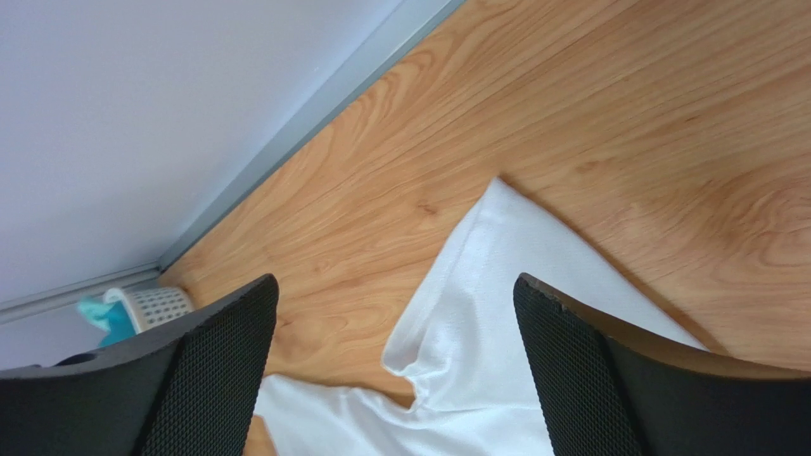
Q: how far r the fingers from the white cloth seen at (454, 347)
A: 13.9 cm away.
